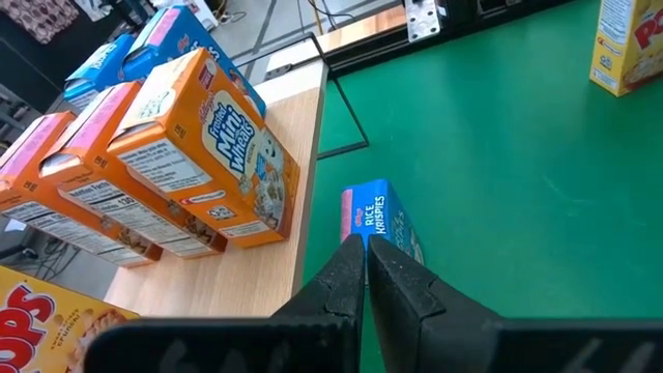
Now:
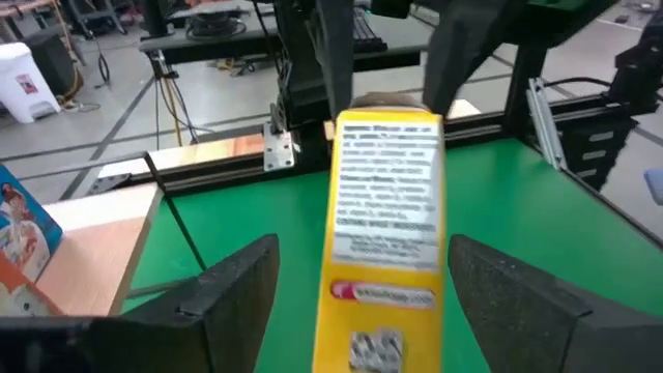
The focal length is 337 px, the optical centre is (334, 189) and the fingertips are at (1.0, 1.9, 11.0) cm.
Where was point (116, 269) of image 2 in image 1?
[307, 131]
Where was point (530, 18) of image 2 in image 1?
out of view
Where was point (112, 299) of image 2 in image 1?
[309, 158]
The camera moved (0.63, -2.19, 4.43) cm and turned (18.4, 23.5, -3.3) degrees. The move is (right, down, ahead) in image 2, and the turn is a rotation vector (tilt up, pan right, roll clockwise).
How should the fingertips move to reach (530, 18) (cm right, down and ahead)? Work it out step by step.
Match in image 1: out of view, so can't triangulate
Estimated depth ≈ 17.3 cm
Right of the camera ≈ 10.2 cm
Down from the camera ≈ -9.0 cm
Offset = (right, down, depth) - fingertips = (10.2, -9.0, 17.3) - (1.0, 1.9, 11.0) = (9.2, -10.9, 6.3) cm
Between the fingers? no
